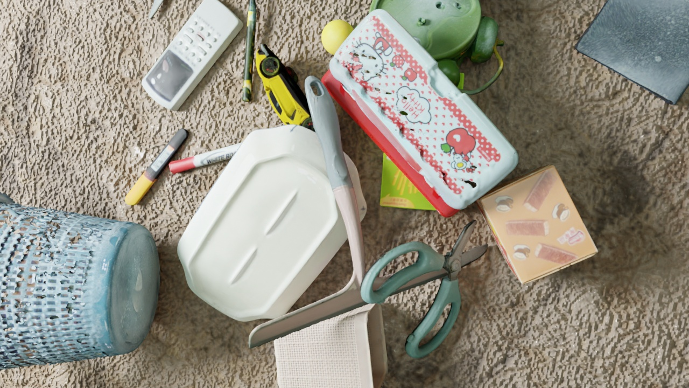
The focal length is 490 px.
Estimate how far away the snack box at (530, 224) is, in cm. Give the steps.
Edges: (514, 181), (558, 271)
Real span across the line of sight ≈ 10.5 cm
Span in pixels = √((558 - 514)² + (271 - 181)²) = 100 px
Distance from the camera = focal length × real span / span in pixels = 490 × 10.5 / 100 = 51.5 cm
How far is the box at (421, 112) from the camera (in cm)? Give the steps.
Edges: (346, 37), (488, 191)
Real span across the line of sight ≈ 21.2 cm
Span in pixels = √((488 - 346)² + (191 - 37)²) = 209 px
Distance from the camera = focal length × real span / span in pixels = 490 × 21.2 / 209 = 49.7 cm
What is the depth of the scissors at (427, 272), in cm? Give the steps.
Edges: (373, 303), (474, 221)
Real span across the line of sight ≈ 14.3 cm
Span in pixels = √((474 - 373)² + (303 - 221)²) = 130 px
Distance from the camera = focal length × real span / span in pixels = 490 × 14.3 / 130 = 53.9 cm
